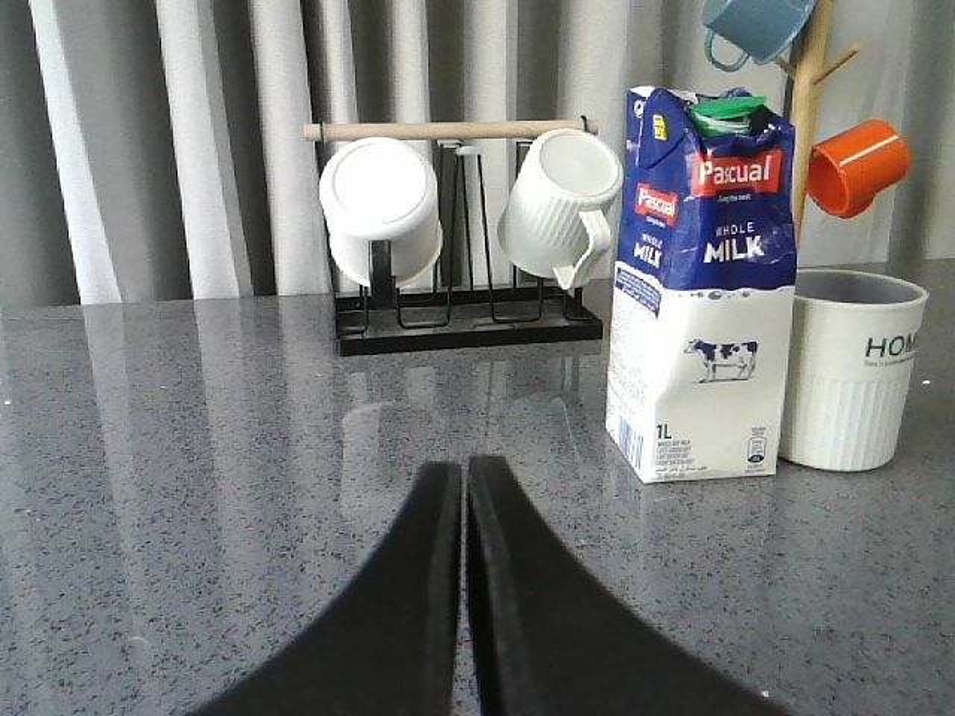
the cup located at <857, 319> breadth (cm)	6
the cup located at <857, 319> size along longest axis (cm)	12
